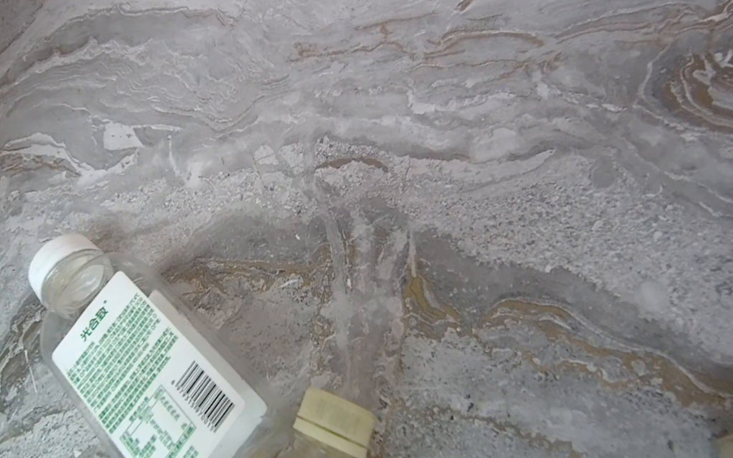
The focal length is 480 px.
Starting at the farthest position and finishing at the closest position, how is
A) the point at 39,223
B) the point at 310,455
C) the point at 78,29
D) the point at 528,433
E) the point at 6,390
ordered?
the point at 78,29 → the point at 39,223 → the point at 6,390 → the point at 528,433 → the point at 310,455

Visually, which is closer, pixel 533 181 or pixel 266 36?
pixel 533 181

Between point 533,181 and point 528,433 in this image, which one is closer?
point 528,433

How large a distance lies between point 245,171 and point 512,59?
0.158 m

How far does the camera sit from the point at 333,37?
306mm

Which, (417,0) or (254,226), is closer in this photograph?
(254,226)

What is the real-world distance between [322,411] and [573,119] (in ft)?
0.602

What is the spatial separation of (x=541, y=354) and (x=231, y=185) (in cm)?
17.8

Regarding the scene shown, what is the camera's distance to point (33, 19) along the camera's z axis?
0.359 meters

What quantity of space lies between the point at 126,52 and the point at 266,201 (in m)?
0.170

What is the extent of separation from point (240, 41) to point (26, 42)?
0.199 m

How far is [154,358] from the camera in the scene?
20.3 cm

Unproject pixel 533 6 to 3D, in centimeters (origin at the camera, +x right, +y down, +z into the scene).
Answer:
(8.8, -11.6, 29.5)

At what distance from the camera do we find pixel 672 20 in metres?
0.280

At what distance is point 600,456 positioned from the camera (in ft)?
0.702

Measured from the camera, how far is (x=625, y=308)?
0.765ft

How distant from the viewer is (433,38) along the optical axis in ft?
0.971

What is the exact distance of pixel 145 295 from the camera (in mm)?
213

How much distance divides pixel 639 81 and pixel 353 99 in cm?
14.0

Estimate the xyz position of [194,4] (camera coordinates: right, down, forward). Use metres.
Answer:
(-0.128, -0.155, 0.336)

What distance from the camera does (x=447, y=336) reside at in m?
0.235

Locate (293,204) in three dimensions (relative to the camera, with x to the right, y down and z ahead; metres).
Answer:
(-0.044, -0.013, 0.269)

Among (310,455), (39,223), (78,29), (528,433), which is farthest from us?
(78,29)
